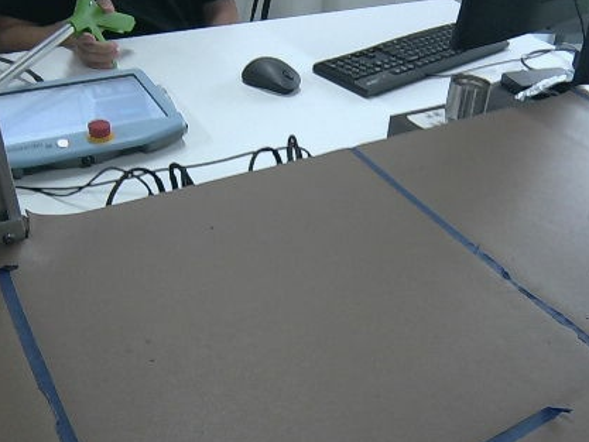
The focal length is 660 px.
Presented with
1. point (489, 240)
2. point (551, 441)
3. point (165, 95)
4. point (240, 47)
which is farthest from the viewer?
point (240, 47)

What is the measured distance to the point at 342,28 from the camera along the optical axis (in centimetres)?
143.8

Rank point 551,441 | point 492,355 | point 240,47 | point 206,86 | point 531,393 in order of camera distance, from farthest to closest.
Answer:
point 240,47 → point 206,86 → point 492,355 → point 531,393 → point 551,441

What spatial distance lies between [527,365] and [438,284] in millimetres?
112

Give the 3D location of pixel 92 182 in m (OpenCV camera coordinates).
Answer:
(-0.263, -0.049, 0.880)

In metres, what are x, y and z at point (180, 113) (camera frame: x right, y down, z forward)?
(-0.167, -0.157, 0.991)

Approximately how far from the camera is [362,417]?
46.0 centimetres

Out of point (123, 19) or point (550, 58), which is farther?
point (550, 58)

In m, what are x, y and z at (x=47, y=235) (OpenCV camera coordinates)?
(-0.226, 0.014, 0.616)

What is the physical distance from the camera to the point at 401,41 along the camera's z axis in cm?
134.0

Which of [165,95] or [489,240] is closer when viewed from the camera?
[489,240]

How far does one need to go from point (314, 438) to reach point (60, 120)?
2.238 feet

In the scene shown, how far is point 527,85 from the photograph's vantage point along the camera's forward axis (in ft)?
3.845

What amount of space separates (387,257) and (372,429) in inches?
8.06

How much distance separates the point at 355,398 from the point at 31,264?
1.007 feet

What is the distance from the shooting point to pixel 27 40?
1.339 m

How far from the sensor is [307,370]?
49.5cm

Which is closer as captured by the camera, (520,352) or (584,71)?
(520,352)

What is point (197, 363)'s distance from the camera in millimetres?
496

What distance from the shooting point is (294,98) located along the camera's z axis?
1.138m

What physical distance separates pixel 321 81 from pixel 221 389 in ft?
2.711

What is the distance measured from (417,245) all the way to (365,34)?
88.1 cm

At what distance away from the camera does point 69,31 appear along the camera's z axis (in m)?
1.114
